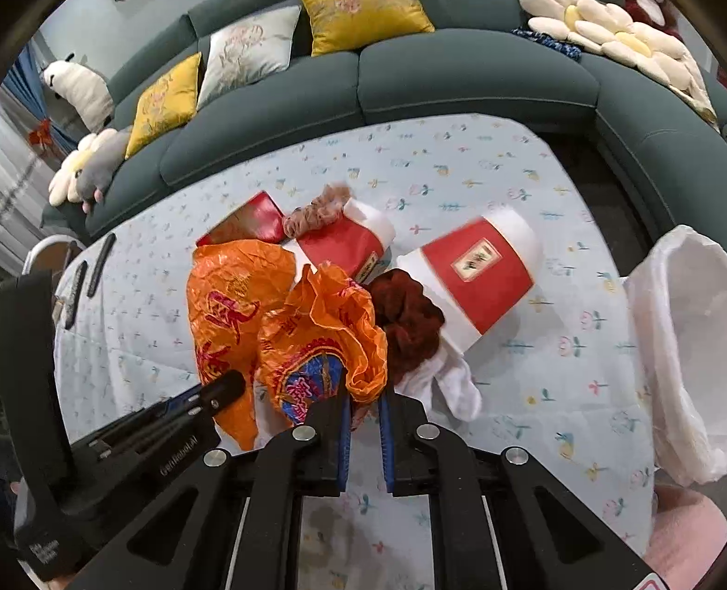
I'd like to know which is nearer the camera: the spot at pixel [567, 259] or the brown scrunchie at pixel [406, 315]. The brown scrunchie at pixel [406, 315]
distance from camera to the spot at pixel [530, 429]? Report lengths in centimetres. 15.5 cm
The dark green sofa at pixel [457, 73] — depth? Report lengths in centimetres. 53.0 cm
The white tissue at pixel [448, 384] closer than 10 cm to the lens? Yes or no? No
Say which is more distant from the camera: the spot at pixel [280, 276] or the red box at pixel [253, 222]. The red box at pixel [253, 222]
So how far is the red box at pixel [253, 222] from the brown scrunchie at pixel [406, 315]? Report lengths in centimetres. 19.3 cm
